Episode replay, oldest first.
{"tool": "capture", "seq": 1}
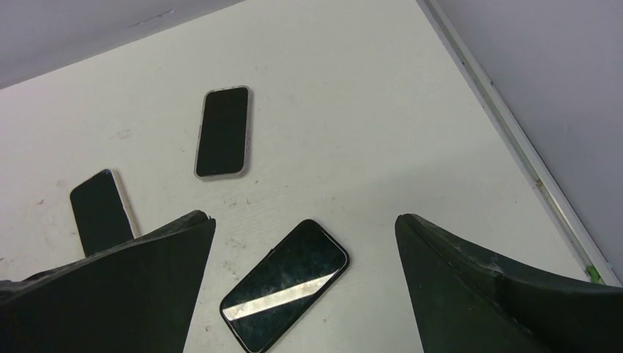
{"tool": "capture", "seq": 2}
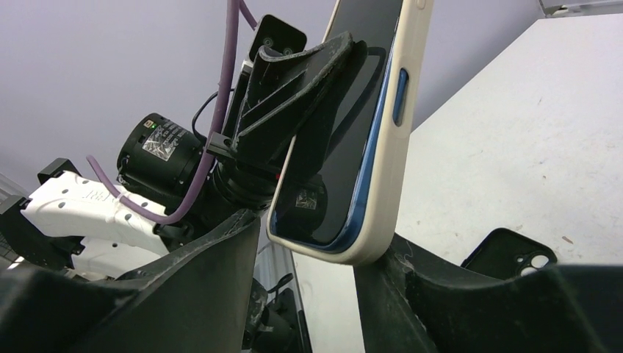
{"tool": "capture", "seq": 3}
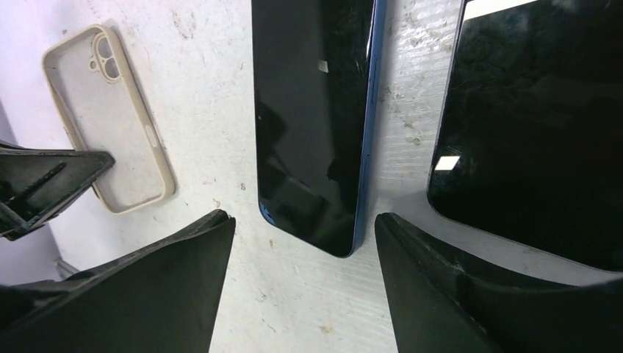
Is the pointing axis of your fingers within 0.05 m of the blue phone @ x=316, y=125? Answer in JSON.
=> {"answer": true}
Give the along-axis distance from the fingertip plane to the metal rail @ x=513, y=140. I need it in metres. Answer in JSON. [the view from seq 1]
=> {"answer_m": 0.206}
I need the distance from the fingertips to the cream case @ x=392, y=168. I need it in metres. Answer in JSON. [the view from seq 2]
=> {"answer_m": 0.063}
